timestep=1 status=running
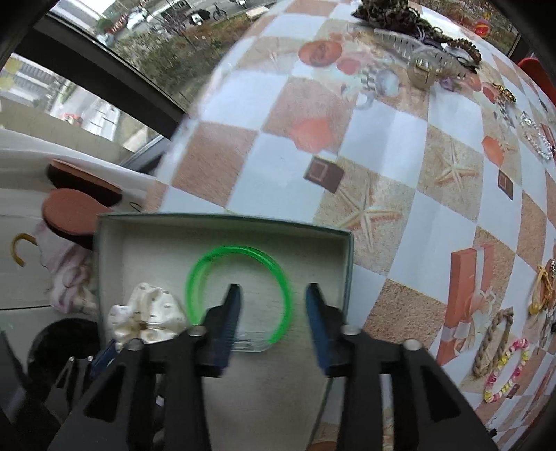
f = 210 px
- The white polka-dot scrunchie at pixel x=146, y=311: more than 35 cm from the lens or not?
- no
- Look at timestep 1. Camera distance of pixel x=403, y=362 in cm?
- approx. 5.7 cm
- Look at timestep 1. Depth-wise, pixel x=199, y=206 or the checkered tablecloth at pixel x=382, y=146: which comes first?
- the checkered tablecloth at pixel x=382, y=146
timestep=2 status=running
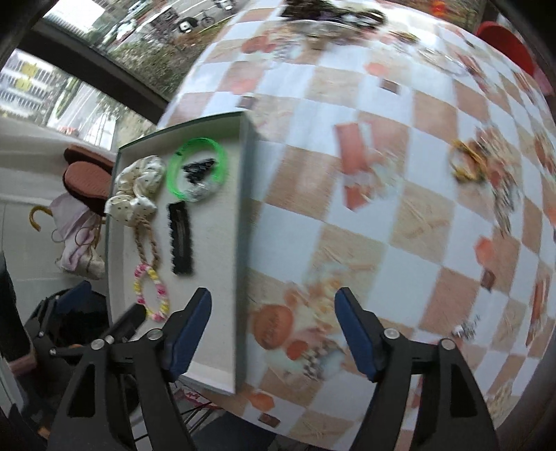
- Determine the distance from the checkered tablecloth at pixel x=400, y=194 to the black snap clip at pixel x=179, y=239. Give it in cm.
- approx. 23.3 cm
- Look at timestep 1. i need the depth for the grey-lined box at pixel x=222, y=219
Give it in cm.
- approx. 12.2 cm
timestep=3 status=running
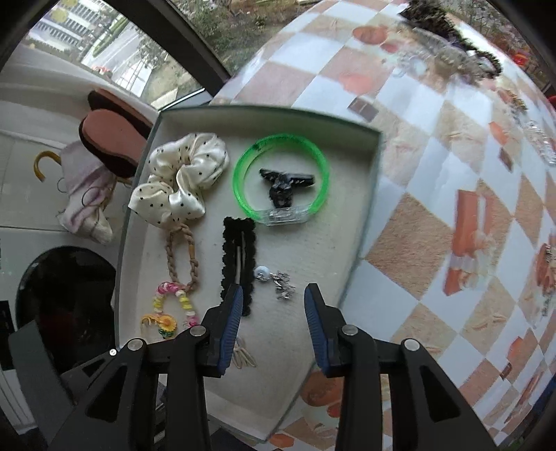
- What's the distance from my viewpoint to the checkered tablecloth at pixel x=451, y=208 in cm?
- approx. 13.3 cm
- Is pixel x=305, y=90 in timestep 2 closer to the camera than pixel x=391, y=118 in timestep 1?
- no
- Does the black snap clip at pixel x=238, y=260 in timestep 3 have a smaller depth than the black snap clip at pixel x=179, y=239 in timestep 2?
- yes
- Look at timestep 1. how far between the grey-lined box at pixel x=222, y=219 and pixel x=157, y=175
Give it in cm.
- approx. 11.2 cm
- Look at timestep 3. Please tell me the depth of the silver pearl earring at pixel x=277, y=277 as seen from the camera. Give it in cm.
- approx. 16.8 cm
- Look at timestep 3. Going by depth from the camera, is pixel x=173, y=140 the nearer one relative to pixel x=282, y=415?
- no
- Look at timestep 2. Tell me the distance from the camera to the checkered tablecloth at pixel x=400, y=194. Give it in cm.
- approx. 17.4 cm
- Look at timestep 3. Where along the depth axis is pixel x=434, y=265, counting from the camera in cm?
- approx. 13.7 cm
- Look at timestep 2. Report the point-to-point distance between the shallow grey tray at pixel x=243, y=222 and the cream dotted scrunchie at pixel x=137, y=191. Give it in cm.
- approx. 15.2 cm
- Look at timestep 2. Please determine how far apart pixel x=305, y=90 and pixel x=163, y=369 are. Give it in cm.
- approx. 27.6 cm
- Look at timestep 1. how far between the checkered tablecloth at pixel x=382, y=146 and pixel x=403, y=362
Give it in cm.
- approx. 13.8 cm
